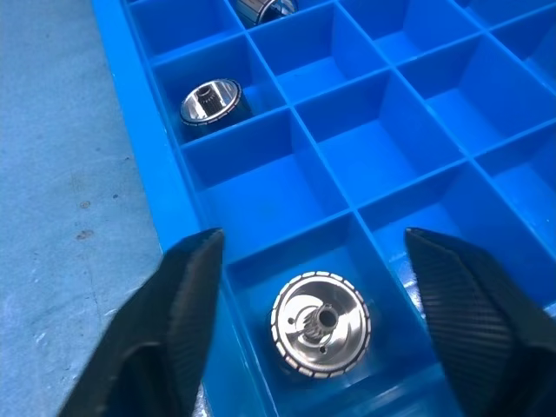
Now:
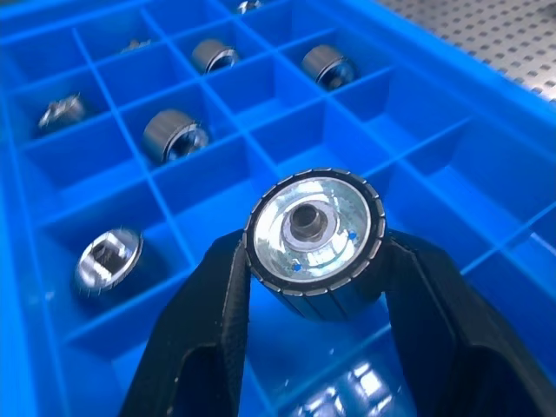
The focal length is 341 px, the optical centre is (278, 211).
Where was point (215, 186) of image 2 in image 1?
[298, 56]
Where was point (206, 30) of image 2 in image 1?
out of view
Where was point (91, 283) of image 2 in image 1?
[192, 116]
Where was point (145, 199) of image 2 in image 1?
[239, 56]
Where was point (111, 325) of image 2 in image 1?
[215, 144]
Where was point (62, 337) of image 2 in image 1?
[179, 144]
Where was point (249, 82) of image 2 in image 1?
out of view
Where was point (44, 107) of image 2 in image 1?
out of view
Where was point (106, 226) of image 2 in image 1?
[203, 77]
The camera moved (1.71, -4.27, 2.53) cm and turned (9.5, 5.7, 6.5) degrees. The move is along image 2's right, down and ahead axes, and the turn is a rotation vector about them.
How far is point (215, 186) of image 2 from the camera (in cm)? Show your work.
In image 1: (298, 56)
Lens distortion: small
Without the rotation = (298, 56) rotated by (-9.5, -5.7, -6.5) degrees = (250, 120)
Parallax in y = 120 - 186 = -66 px
Pixels from centre = 120 - 211 = -91 px
Depth = (focal length * move down - pixels from centre * move ahead) / parallax = (341 * (-4.27) - (-91) * 2.53) / (-66) = (-1456.07 - (-230.23)) / (-66) = -1225.84 / (-66) = 18.6 cm
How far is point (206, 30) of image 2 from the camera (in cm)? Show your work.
In image 1: out of view, so can't triangulate
Depth: about 23.3 cm
